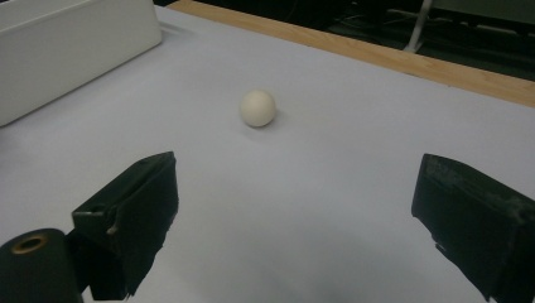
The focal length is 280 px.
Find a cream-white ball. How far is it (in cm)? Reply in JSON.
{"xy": [256, 105], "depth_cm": 28.6}
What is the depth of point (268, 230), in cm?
23.0
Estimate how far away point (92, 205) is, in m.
0.06
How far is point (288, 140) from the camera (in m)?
0.30
